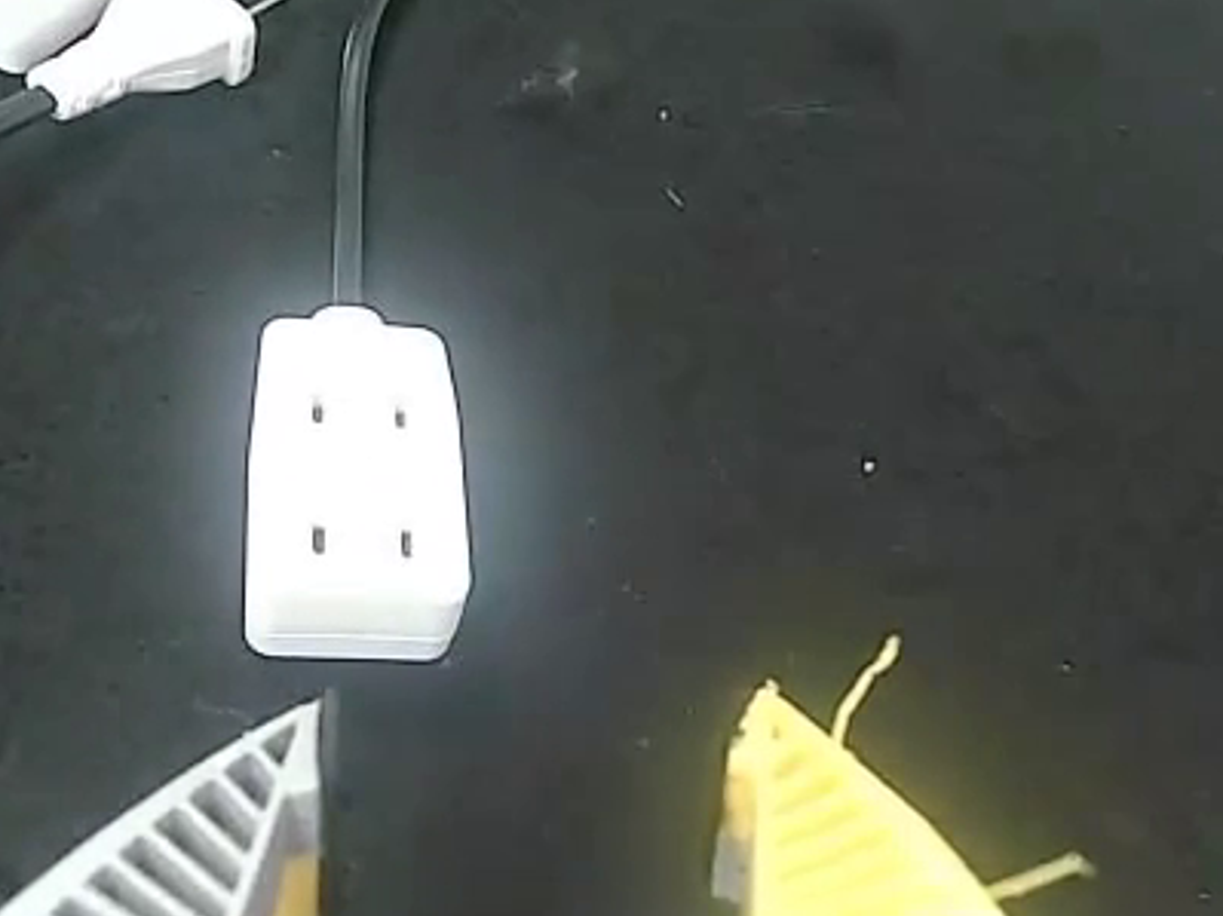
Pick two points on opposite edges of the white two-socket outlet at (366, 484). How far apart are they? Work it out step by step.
Real size ≈ 3.0 cm
Edge pixels: (249, 484), (464, 484)
Size in the image = 464 - 249 = 215 px
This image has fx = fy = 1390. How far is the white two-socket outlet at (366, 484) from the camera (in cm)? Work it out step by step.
Distance = focal length · real size / size in the image = 1390 · 3.0 / 215 = 19.4 cm
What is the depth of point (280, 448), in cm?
19.6
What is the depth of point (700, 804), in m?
0.210
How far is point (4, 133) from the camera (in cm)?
22.6
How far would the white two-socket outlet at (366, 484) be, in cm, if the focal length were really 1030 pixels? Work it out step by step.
Distance = focal length · real size / size in the image = 1030 · 3.0 / 215 = 14.4 cm
